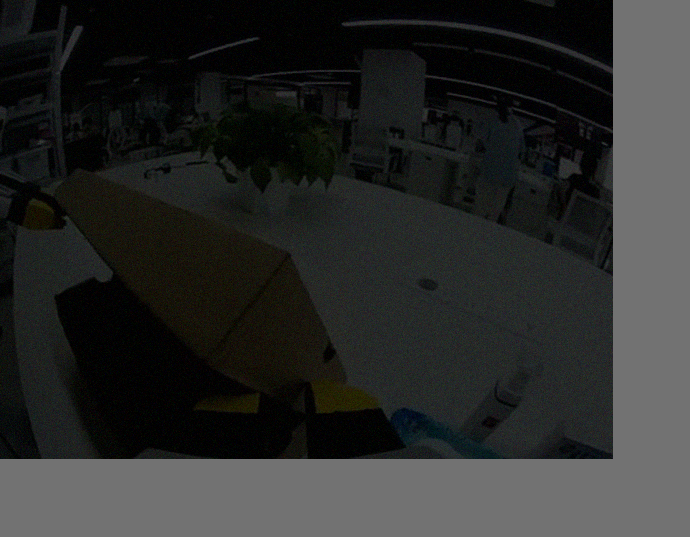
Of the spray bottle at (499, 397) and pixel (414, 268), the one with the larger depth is pixel (414, 268).
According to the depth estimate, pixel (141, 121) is 5.31 meters from the camera.
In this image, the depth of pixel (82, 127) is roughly 4.34 meters.
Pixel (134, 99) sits 5.21 meters from the camera.
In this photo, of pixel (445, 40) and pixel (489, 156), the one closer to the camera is pixel (489, 156).
